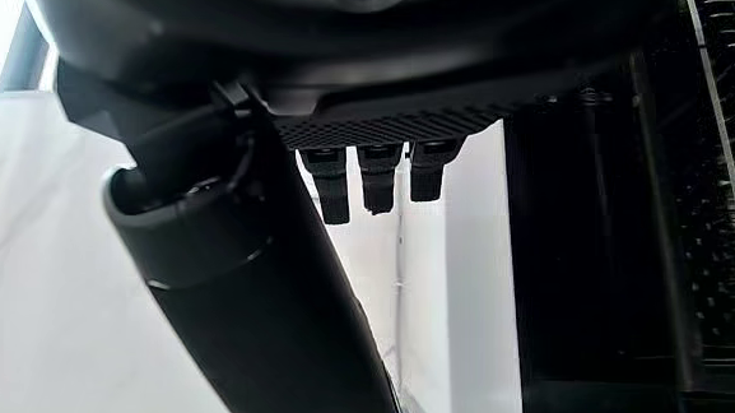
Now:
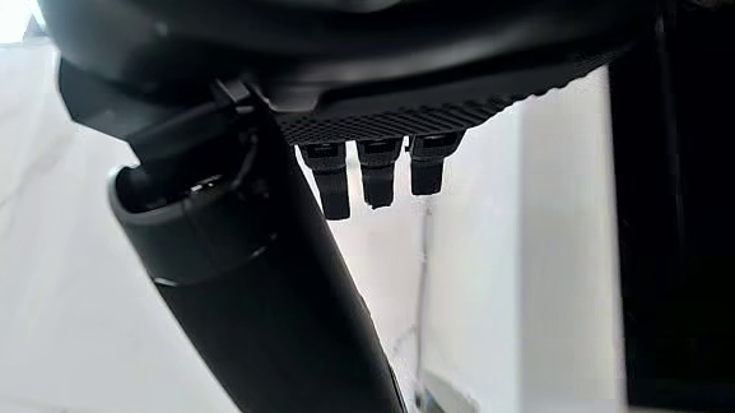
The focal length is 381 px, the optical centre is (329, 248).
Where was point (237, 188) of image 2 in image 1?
on the gripper
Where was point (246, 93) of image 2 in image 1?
on the gripper
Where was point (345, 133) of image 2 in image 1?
on the gripper
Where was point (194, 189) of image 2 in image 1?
on the gripper
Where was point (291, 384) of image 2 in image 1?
on the gripper
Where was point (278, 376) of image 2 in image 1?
on the gripper
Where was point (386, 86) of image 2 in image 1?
on the gripper
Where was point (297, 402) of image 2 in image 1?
on the gripper
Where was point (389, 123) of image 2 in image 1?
on the gripper
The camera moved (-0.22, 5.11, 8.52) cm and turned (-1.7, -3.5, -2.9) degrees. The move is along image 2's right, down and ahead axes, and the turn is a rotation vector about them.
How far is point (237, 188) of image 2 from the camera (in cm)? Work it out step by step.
Match in image 1: it moves with the camera, so can't triangulate
Estimated depth ≈ 5.9 cm
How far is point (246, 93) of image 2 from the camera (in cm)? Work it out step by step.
Match in image 1: it moves with the camera, so can't triangulate
Estimated depth ≈ 5.7 cm
